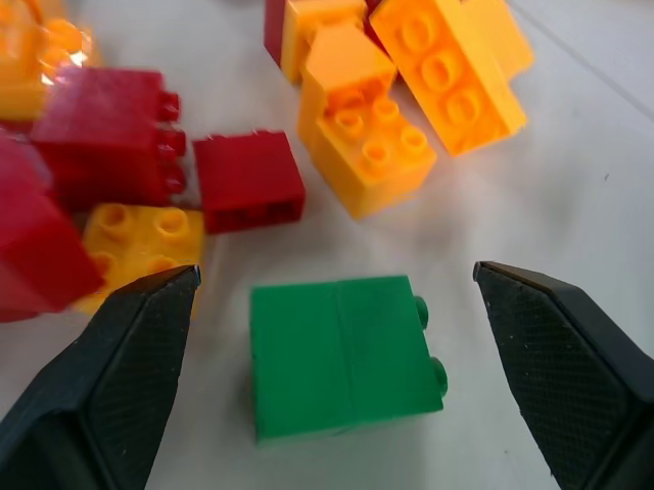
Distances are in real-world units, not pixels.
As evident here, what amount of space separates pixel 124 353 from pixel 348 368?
0.159 ft

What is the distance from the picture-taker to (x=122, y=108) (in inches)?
4.36

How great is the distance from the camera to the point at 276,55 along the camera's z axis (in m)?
0.170

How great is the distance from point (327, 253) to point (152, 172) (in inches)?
2.37

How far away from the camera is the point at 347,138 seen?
0.446 feet

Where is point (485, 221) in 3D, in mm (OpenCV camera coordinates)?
(63, -9, 154)

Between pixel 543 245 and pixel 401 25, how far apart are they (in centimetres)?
9.8

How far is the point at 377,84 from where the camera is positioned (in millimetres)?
142

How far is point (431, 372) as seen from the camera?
0.095 m

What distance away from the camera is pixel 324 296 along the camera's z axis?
0.099 meters

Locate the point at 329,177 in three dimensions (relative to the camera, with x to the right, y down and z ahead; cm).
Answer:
(0.2, -2.4, 14.7)

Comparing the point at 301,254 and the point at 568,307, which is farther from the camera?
the point at 301,254

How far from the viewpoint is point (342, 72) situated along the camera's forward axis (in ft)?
0.444

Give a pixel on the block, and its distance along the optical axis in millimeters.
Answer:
(343, 353), 93 millimeters

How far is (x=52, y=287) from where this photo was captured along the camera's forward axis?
0.313ft

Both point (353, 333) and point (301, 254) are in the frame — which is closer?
point (353, 333)

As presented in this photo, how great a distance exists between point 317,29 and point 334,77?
0.095 ft

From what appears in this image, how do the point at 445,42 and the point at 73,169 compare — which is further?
the point at 445,42
